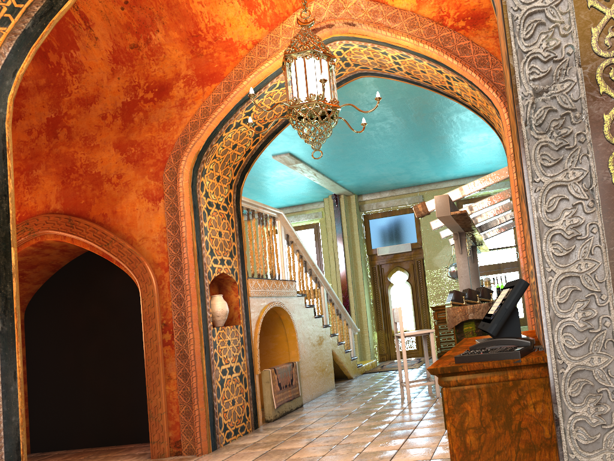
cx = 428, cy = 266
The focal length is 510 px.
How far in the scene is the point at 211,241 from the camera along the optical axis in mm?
6100

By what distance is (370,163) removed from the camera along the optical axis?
35.5ft

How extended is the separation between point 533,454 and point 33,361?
762cm

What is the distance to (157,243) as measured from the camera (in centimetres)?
581

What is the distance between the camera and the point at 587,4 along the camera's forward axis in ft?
6.44

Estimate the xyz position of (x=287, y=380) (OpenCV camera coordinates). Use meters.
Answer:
(-2.06, 1.65, 7.47)

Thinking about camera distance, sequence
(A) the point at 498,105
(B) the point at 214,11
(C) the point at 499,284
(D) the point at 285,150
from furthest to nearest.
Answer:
(C) the point at 499,284
(D) the point at 285,150
(B) the point at 214,11
(A) the point at 498,105

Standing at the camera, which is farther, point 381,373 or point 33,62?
point 381,373

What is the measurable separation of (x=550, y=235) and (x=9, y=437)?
12.7ft

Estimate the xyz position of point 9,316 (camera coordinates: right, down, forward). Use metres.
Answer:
(-2.94, 0.35, 3.58)

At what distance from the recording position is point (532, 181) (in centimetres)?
187

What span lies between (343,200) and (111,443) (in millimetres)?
7789

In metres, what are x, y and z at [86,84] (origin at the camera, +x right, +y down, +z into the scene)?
(-4.10, -2.16, 6.04)

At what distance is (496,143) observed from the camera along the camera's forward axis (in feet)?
34.5

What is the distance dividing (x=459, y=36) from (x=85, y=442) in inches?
269

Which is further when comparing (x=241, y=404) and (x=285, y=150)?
(x=285, y=150)

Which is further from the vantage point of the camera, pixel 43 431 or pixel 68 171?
pixel 43 431

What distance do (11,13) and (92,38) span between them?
2691 mm

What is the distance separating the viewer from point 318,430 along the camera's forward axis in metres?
6.00

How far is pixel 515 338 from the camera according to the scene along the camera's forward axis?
2167 millimetres

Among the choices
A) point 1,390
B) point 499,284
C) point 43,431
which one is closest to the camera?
point 1,390

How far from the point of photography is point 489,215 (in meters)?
8.84

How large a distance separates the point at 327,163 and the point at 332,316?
3110 millimetres
